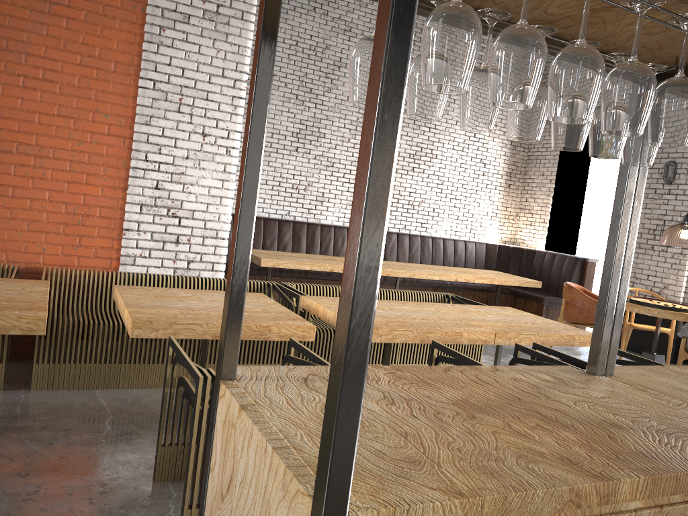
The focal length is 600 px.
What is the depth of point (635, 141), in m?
1.597
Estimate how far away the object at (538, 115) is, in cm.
146.5
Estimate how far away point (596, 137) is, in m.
1.540
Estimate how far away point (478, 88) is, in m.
1.349
